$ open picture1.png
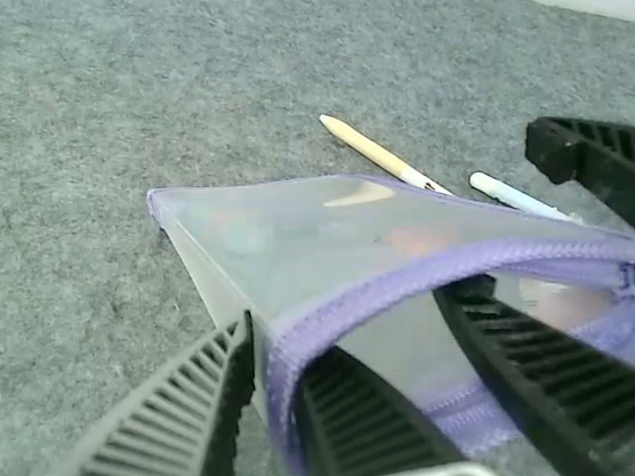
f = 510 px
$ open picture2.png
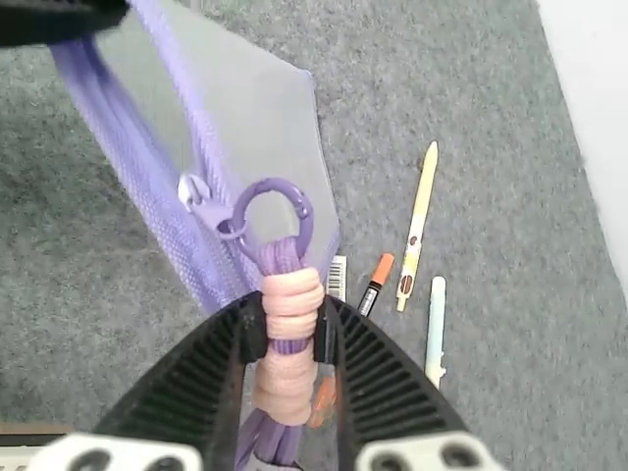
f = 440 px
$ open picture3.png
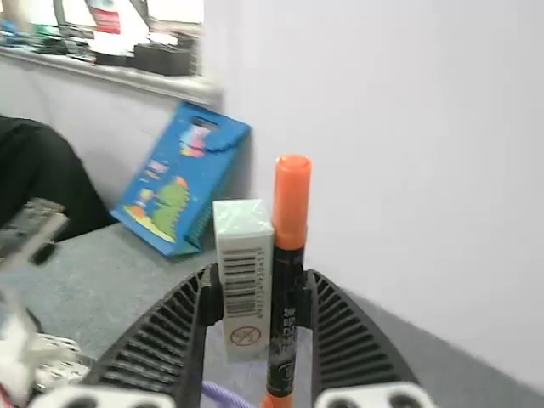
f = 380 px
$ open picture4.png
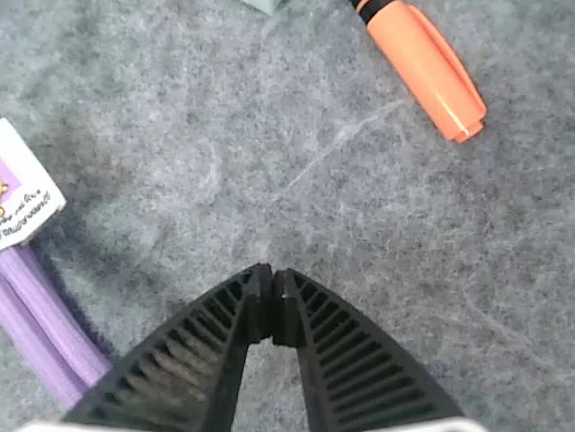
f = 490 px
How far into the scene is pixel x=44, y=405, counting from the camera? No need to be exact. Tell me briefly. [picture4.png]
The distance from the camera to pixel x=44, y=405 is 142 mm.
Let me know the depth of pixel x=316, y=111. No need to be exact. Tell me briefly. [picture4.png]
Pixel x=316, y=111 has a depth from the camera of 146 mm.
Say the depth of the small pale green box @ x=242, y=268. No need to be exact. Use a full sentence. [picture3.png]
The distance from the camera to the small pale green box @ x=242, y=268 is 116 mm.
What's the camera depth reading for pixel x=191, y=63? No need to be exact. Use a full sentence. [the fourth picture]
The distance between the camera and pixel x=191, y=63 comes out to 150 mm.
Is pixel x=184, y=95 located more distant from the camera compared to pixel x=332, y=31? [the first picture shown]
nope
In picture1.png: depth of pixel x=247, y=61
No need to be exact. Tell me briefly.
The range from the camera to pixel x=247, y=61 is 375 mm.
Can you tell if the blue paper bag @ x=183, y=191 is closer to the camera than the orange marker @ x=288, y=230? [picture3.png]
nope
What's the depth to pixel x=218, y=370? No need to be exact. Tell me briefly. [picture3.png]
The picture puts pixel x=218, y=370 at a depth of 457 mm.
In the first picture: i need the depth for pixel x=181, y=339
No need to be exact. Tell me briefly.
The depth at pixel x=181, y=339 is 262 mm.
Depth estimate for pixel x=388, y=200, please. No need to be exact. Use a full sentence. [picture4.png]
Seen from the camera, pixel x=388, y=200 lies at a depth of 142 mm.
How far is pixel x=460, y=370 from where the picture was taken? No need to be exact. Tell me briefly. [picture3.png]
From the lens, pixel x=460, y=370 is about 494 mm away.
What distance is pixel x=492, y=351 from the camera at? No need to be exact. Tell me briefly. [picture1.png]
Looking through the camera, pixel x=492, y=351 is about 102 mm away.
